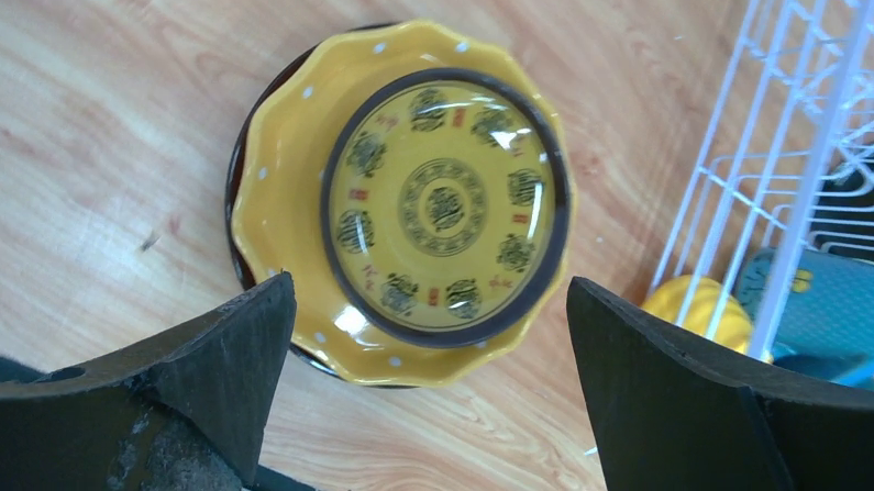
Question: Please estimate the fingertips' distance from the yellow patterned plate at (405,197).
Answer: 11.6 centimetres

